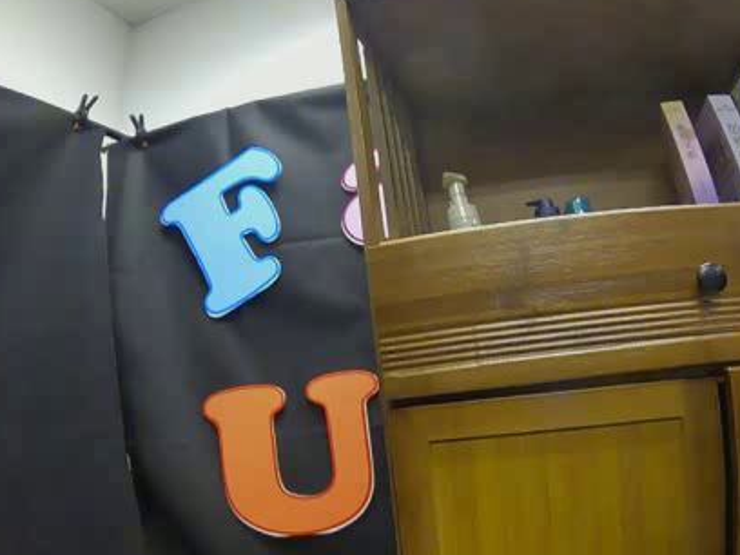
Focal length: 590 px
- camera depth of the spot at (x=722, y=554): 14 inches
- depth reading for the spot at (x=176, y=441): 37 inches
- viewer distance to the spot at (x=448, y=318): 18 inches
- larger camera distance the spot at (x=26, y=138) or the spot at (x=164, y=162): The spot at (x=164, y=162)
- the spot at (x=690, y=38) vs the spot at (x=345, y=118) nearer: The spot at (x=690, y=38)
